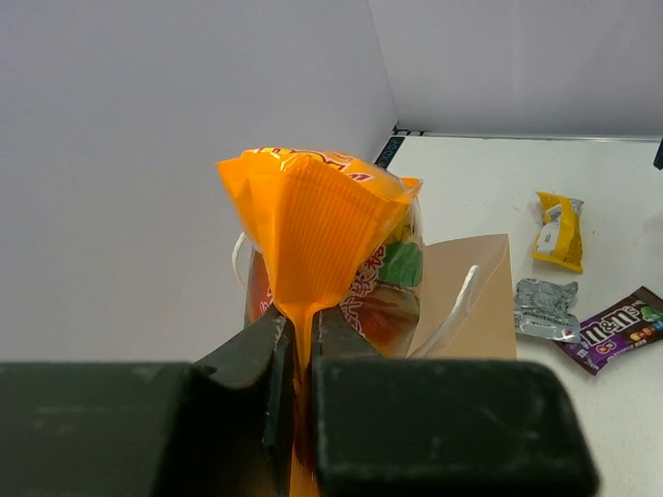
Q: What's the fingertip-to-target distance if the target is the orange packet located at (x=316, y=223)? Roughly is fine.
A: Estimated at 4 centimeters.
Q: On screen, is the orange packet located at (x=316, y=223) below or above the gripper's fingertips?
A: The orange packet located at (x=316, y=223) appears above the gripper's fingertips in the picture.
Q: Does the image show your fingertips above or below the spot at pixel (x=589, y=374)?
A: The fingertips appear above the spot at pixel (x=589, y=374) in the image.
